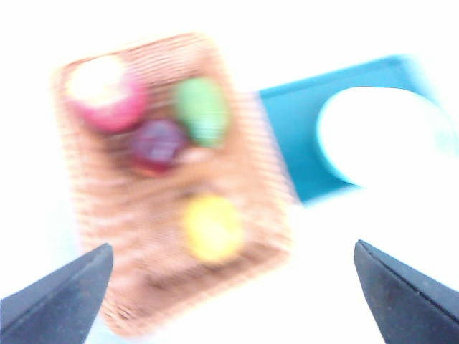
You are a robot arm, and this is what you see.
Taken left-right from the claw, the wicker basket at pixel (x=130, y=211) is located 11.7 centimetres to the left.
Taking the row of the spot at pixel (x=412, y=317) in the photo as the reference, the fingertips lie above it.
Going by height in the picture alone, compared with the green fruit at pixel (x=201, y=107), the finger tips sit lower.
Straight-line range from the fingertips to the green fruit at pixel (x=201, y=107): 24.7 centimetres.
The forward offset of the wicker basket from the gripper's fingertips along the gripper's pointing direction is 21.8 centimetres.
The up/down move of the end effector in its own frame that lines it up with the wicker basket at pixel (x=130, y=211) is 9.5 centimetres down.
